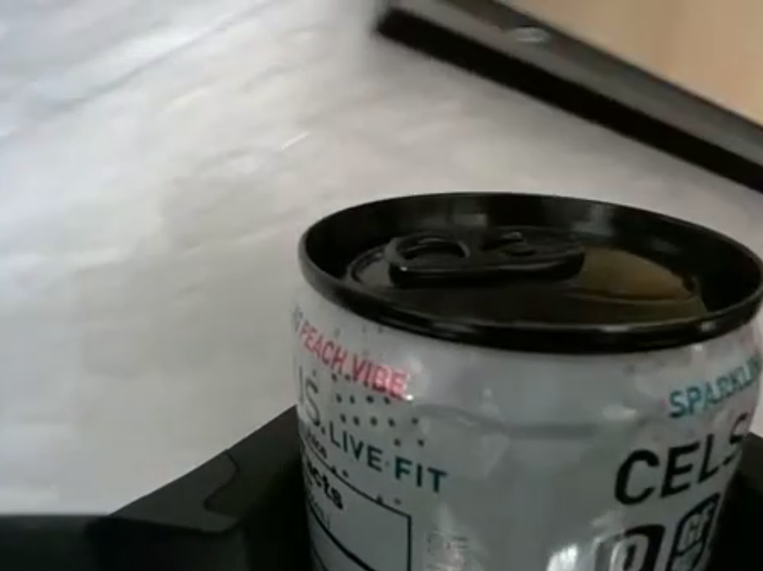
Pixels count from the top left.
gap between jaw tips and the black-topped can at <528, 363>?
Around 60 millimeters, I'd say.

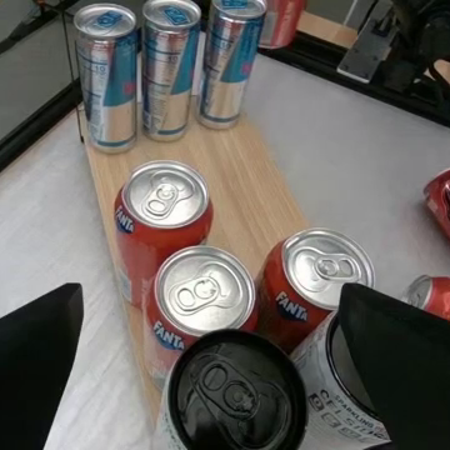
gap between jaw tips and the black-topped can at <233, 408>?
Around 67 millimeters, I'd say.

